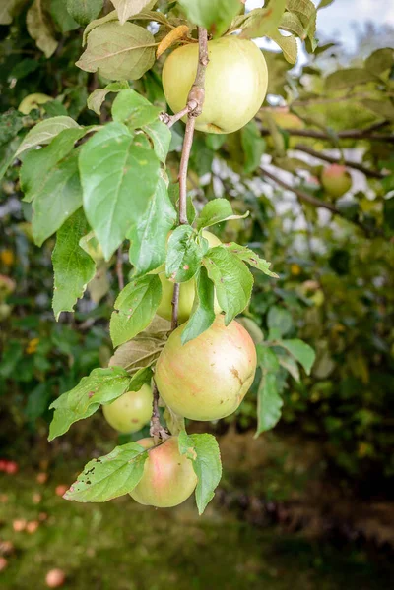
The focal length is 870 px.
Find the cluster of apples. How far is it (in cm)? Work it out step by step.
Location: (218, 347)
Endpoints: (170, 504), (229, 36)
Apparent size = sqrt((229 - 170)^2 + (504 - 36)^2) = 472 px
Real size ≈ 34.7 cm
Depth = focal length * real size / apparent size = 870 * 34.7 / 472 = 64.0 cm
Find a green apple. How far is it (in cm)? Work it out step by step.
Location: (220, 83)
Endpoints: (163, 78), (266, 86)
Apparent size = sqrt((266 - 163)^2 + (86 - 78)^2) = 103 px
Real size ≈ 7.6 cm
Depth = focal length * real size / apparent size = 870 * 7.6 / 103 = 64.2 cm
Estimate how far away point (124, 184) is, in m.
0.512
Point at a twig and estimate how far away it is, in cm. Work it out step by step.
Location: (188, 142)
Endpoints: (156, 442), (200, 27)
Apparent size = sqrt((200 - 156)^2 + (442 - 27)^2) = 417 px
Real size ≈ 28.9 cm
Depth = focal length * real size / apparent size = 870 * 28.9 / 417 = 60.3 cm
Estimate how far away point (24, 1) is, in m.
0.910
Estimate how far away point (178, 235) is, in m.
0.591
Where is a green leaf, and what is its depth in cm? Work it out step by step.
Location: (116, 183)
Endpoints: (108, 259), (120, 123)
Apparent size = sqrt((120 - 108)^2 + (259 - 123)^2) = 137 px
Real size ≈ 8.0 cm
Depth = focal length * real size / apparent size = 870 * 8.0 / 137 = 50.8 cm
